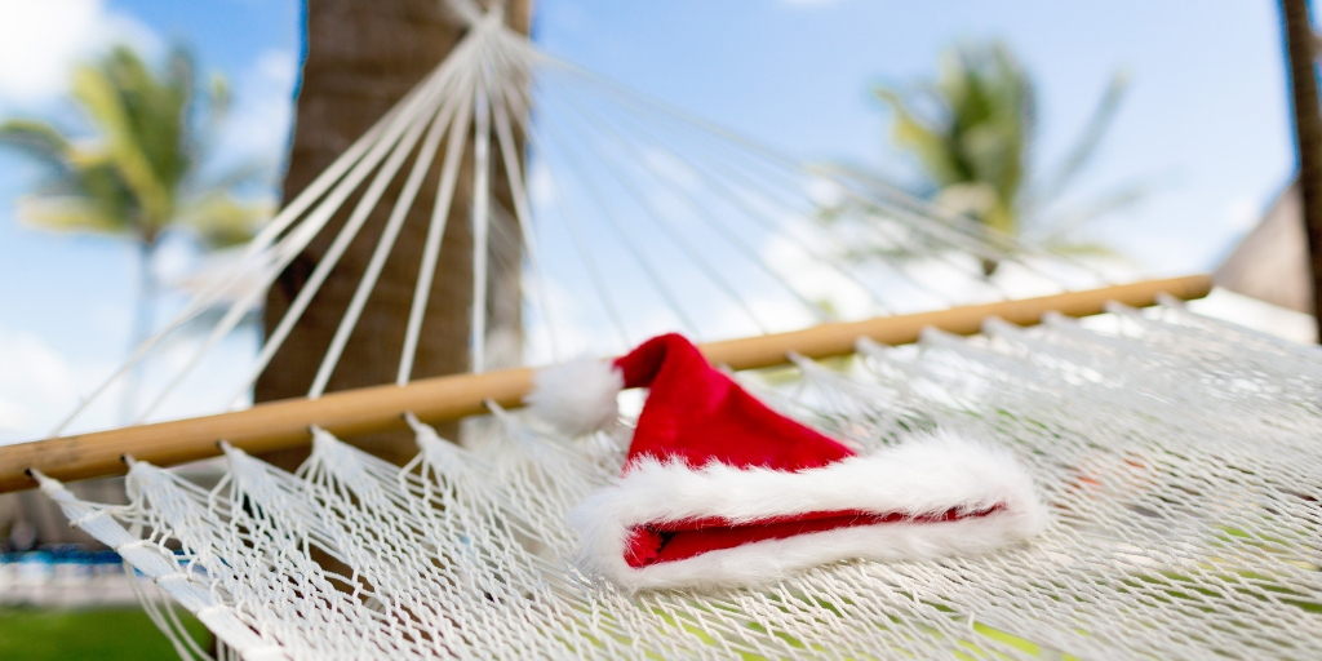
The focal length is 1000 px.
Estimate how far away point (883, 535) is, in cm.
57.6
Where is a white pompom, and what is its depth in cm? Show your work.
Pixel: (576, 395)
Edge pixels: (524, 400), (622, 389)
Span in the image = √((622 − 524)² + (400 − 389)²) = 99 px
Real span ≈ 7.7 cm
Depth = focal length × real span ÷ span in the image = 1000 × 7.7 ÷ 99 = 77.8 cm
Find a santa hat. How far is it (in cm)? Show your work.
Pixel: (766, 482)
Edge pixels: (532, 406), (1039, 526)
Span in the image = √((1039 − 532)² + (526 − 406)²) = 521 px
Real span ≈ 30.3 cm
Depth = focal length × real span ÷ span in the image = 1000 × 30.3 ÷ 521 = 58.2 cm
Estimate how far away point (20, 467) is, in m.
0.702
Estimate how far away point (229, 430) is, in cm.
74.8
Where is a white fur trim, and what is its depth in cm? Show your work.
Pixel: (804, 492)
Edge pixels: (582, 532), (1034, 492)
Span in the image = √((1034 − 582)² + (532 − 492)²) = 454 px
Real span ≈ 26.1 cm
Depth = focal length × real span ÷ span in the image = 1000 × 26.1 ÷ 454 = 57.5 cm
